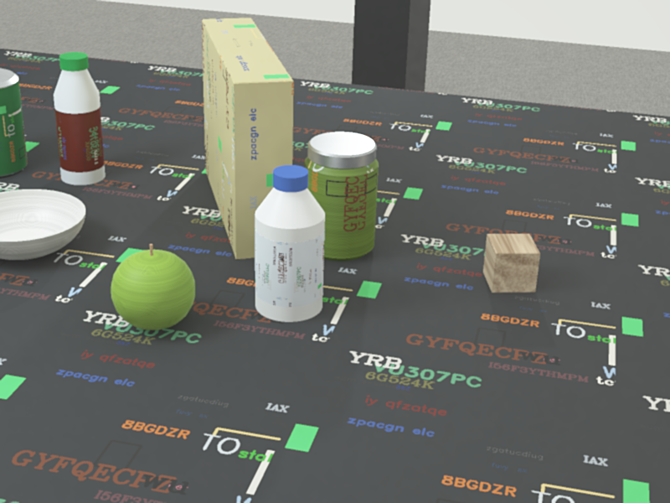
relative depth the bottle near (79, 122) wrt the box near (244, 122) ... 18.3 centimeters
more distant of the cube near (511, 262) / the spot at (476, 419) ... the cube near (511, 262)
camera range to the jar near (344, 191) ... 99.5 centimeters
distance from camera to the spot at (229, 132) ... 100.3 centimeters
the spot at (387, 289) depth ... 98.5 centimeters
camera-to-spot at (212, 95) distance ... 111.5 centimeters
